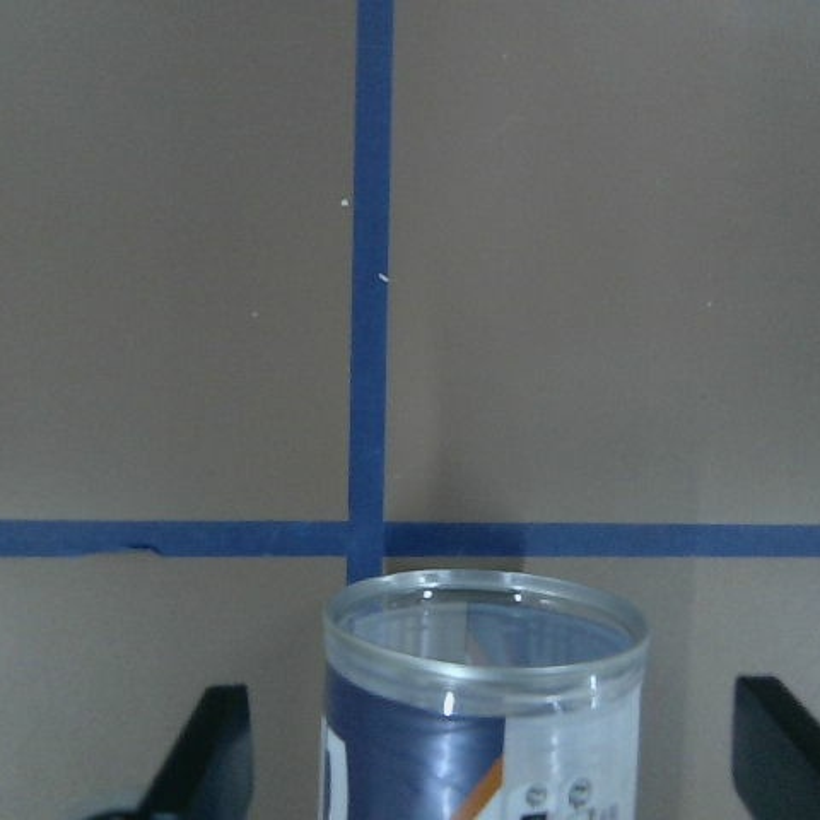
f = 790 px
vertical TCP jog to the tennis ball bucket at (482,691) in wrist frame ... 0.6 cm up
the tennis ball bucket at (482,691) distance from lens ... 15.2 cm
